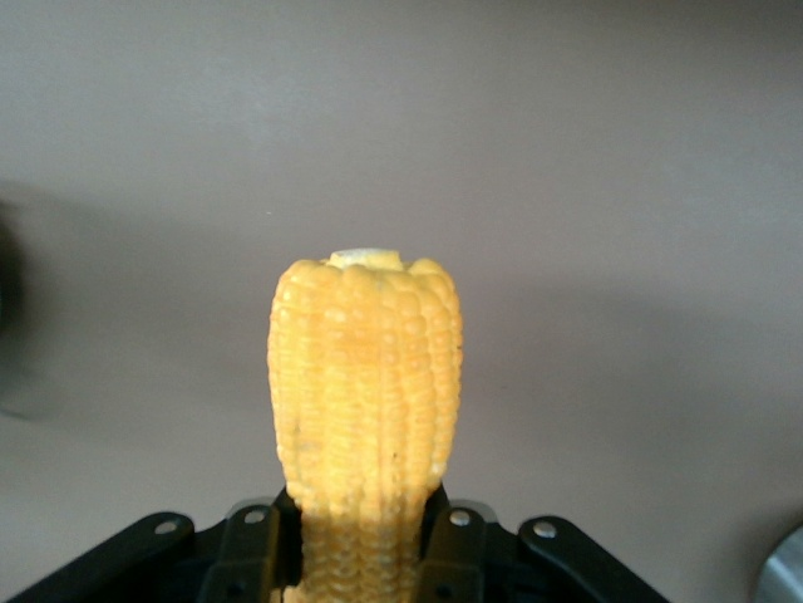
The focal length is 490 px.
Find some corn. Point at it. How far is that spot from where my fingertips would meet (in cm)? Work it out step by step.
Where the fingertips would meet: pixel (372, 480), depth ≈ 16.4 cm
Corn: pixel (366, 325), depth ≈ 11.5 cm
Ahead = object depth - fingertip depth = 11.5 - 16.4 = -4.9 cm
Right of the fingertips ≈ 0.2 cm
Down from the fingertips ≈ -5.4 cm
Straight-line distance = sqrt(ahead^2 + right^2 + down^2) = sqrt((-4.9)^2 + 0.2^2 + (-5.4)^2) = 7.3 cm
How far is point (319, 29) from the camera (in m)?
0.41
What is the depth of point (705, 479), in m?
0.47
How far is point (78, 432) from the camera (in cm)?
54.0
